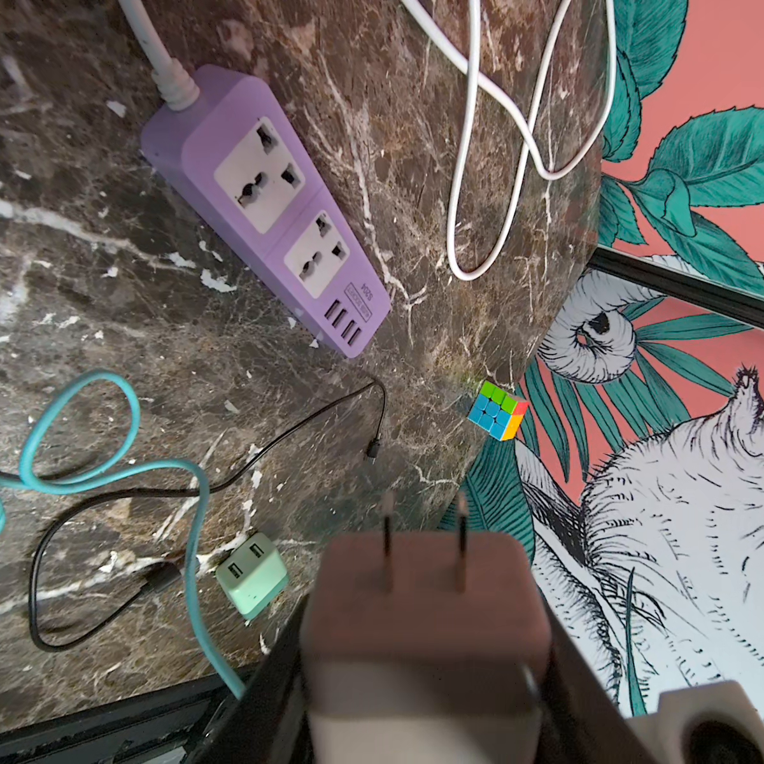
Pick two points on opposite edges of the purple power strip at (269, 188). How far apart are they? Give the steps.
Actual size ≈ 15.4 cm
Opposite edges: (192, 106), (386, 313)
Size in the image = √((386 - 192)² + (313 - 106)²) = 284 px
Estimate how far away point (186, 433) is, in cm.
24.6
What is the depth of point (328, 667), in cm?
6.7
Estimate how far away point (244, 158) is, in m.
0.177
